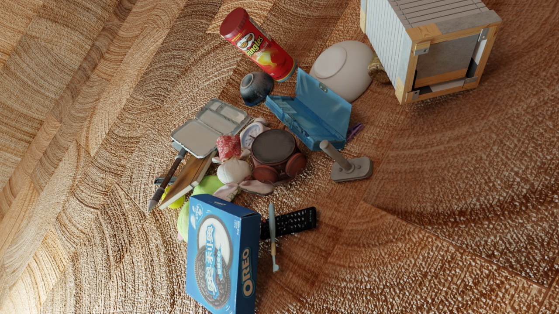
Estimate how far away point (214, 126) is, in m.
1.11
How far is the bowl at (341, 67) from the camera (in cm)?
93.7
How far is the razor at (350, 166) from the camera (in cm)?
78.7
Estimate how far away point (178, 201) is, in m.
1.12
